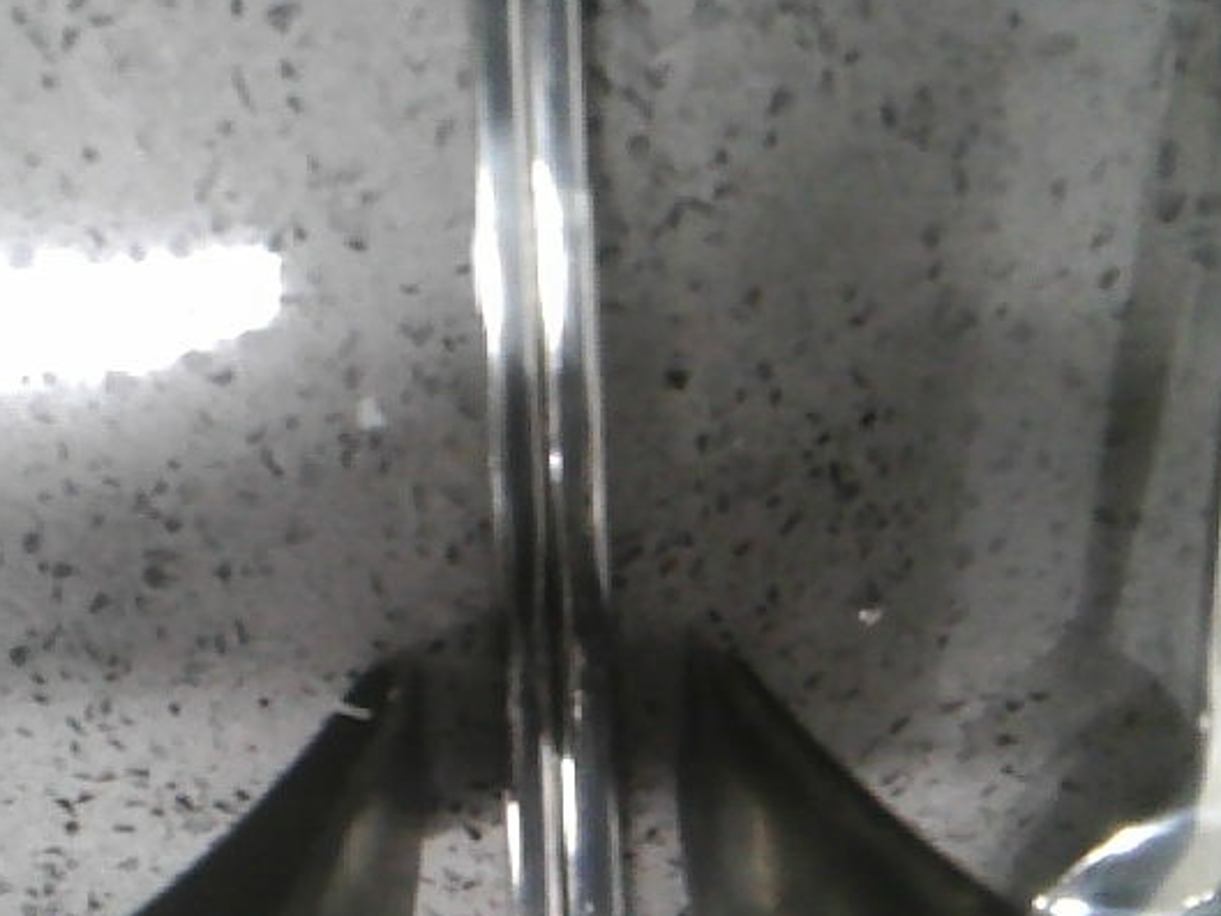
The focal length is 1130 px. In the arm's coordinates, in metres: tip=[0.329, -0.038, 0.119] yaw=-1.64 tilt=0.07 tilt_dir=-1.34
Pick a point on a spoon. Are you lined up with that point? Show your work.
Spoon: at (1173, 901)
Spot straight below the gripper: (560, 713)
Offset right in the picture ~ 0.077 m
Offset up in the picture ~ -0.035 m
Picture right, in the arm's axes = (cos(yaw), sin(yaw)) = (cos(-1.64), sin(-1.64)) = (-0.069, -0.998)
Picture up, in the arm's axes = (-sin(yaw), cos(yaw)) = (0.998, -0.069)
Move = offset right * picture right + offset up * picture up = 0.077 * (-0.069, -0.998) + (-0.035) * (0.998, -0.069) = (-0.040, -0.074) m
New position = tip + move = (0.329, -0.038) + (-0.040, -0.074) = (0.289, -0.112) m
Distance to move = sqrt((-0.040)**2 + (-0.074)**2) = 0.084 m
Lined up (within 0.02 m)? 0.084 >= 0.02, so no
